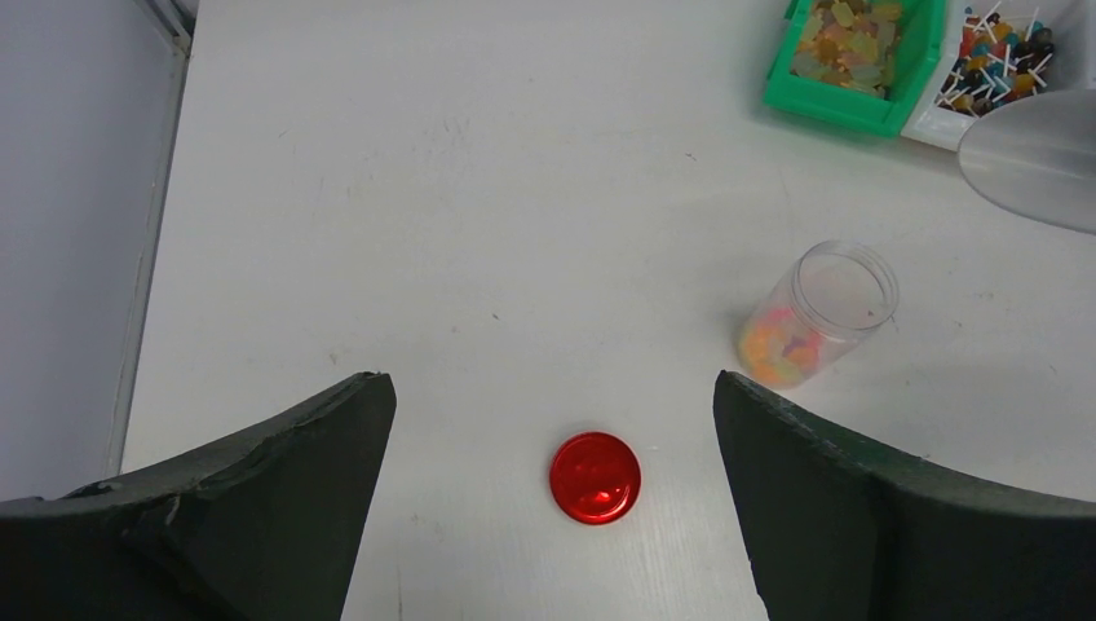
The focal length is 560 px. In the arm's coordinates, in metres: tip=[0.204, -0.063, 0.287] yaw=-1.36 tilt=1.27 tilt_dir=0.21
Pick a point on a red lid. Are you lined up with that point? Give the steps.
Red lid: pixel (595, 465)
Spot straight below the gripper: (559, 486)
Offset right in the image: about 0.025 m
Offset up in the image: about 0.015 m
Image right, in the arm's axes = (cos(yaw), sin(yaw)) = (cos(-1.36), sin(-1.36)) = (0.209, -0.978)
Image up, in the arm's axes = (-sin(yaw), cos(yaw)) = (0.978, 0.209)
Move = offset right * image right + offset up * image up = 0.025 * (0.209, -0.978) + 0.015 * (0.978, 0.209) = (0.020, -0.021) m
Goal = tip + move = (0.204, -0.063) + (0.020, -0.021) = (0.224, -0.084) m
Length of the move = sqrt(0.020^2 + (-0.021)^2) = 0.029 m
Lined up (within 0.02 m)? 0.029 >= 0.02, so no
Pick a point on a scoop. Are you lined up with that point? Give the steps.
Scoop: pixel (1029, 142)
Spot straight below the gripper: (559, 486)
Offset right in the image: about 0.209 m
Offset up in the image: about 0.124 m
Image right, in the arm's axes = (cos(yaw), sin(yaw)) = (cos(-1.36), sin(-1.36)) = (0.209, -0.978)
Image up, in the arm's axes = (-sin(yaw), cos(yaw)) = (0.978, 0.209)
Move = offset right * image right + offset up * image up = 0.209 * (0.209, -0.978) + 0.124 * (0.978, 0.209) = (0.165, -0.178) m
Goal = tip + move = (0.204, -0.063) + (0.165, -0.178) = (0.369, -0.241) m
Length of the move = sqrt(0.165^2 + (-0.178)^2) = 0.243 m
Lined up (within 0.02 m)? 0.243 >= 0.02, so no
